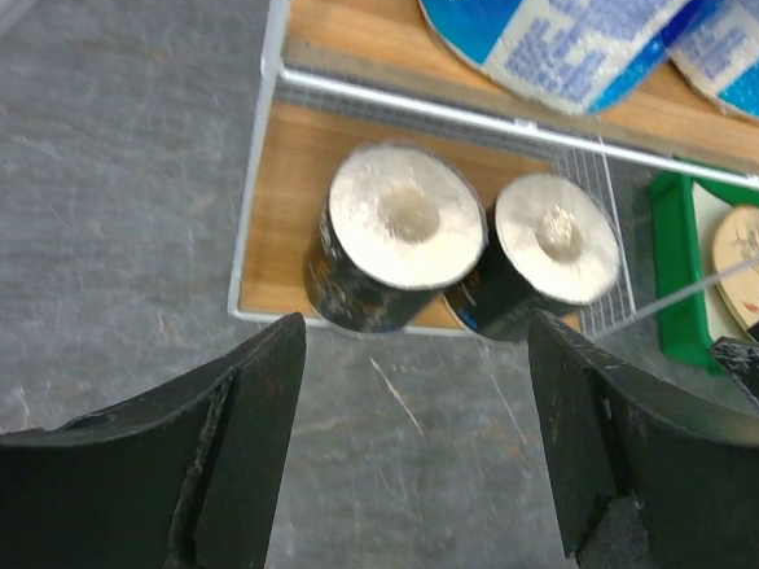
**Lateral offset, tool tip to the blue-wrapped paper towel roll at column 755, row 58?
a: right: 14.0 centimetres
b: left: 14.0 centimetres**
a

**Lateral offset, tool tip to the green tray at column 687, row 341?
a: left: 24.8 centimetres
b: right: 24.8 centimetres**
b

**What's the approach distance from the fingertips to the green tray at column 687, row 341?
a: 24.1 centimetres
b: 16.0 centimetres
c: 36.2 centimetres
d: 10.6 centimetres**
b

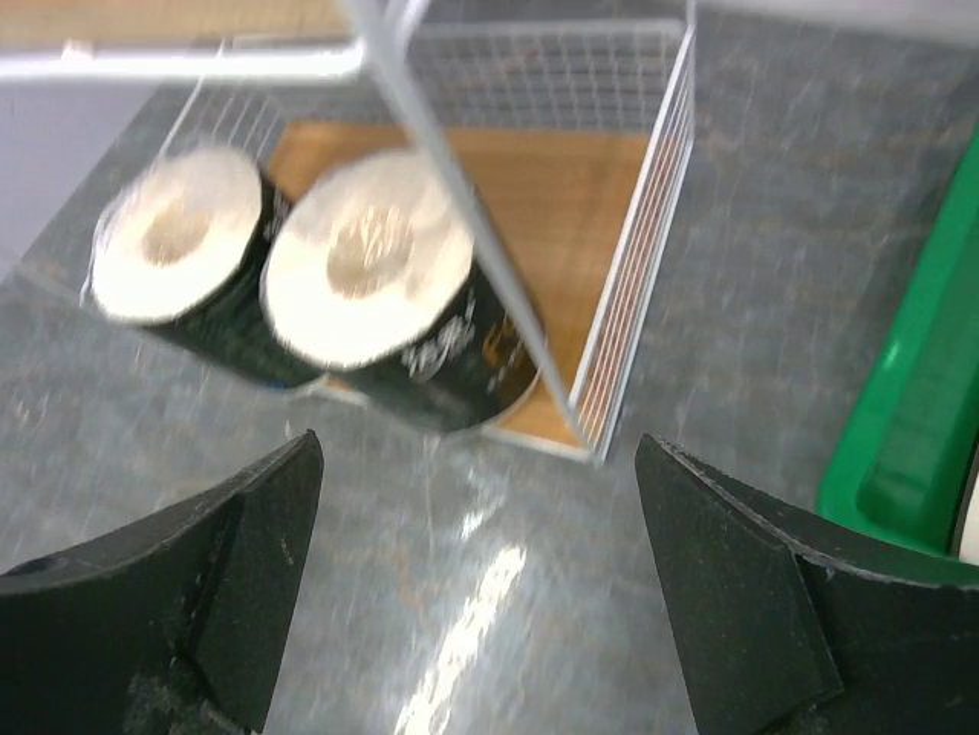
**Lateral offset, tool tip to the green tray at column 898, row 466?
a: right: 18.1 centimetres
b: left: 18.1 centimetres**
a

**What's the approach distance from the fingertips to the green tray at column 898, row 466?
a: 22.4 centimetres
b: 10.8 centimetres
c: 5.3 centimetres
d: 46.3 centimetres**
c

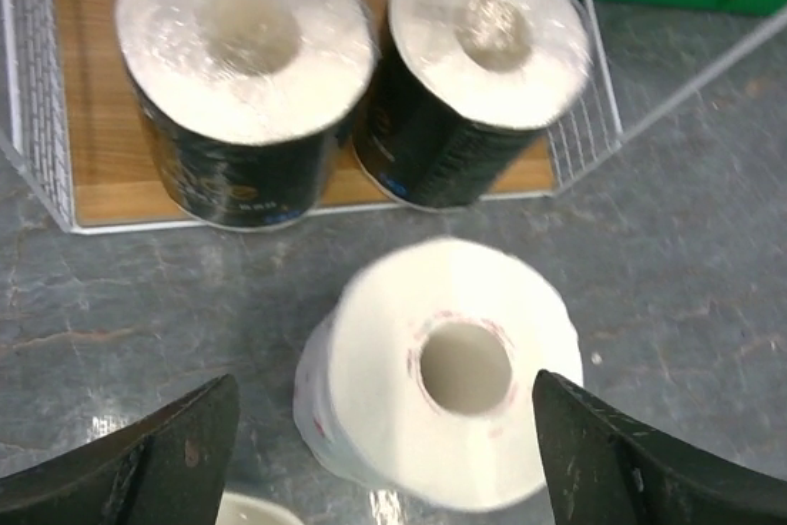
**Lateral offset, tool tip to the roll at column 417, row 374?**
right: 1.2 centimetres

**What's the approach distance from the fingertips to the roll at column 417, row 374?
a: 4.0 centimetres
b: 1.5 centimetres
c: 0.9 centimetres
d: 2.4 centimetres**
a

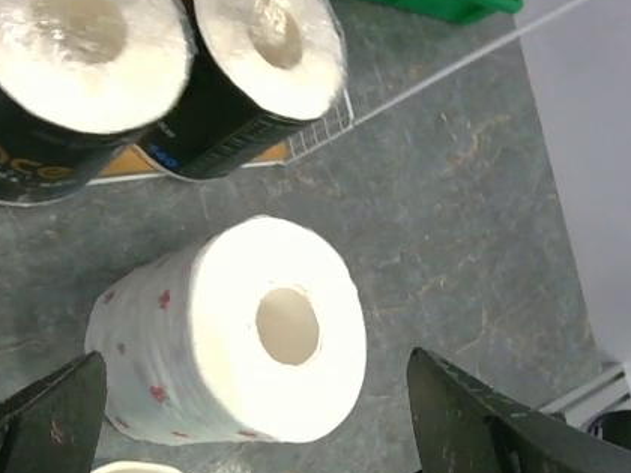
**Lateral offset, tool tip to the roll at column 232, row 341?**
left: 1.1 centimetres

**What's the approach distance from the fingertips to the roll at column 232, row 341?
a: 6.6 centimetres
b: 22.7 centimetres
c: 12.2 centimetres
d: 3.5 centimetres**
a

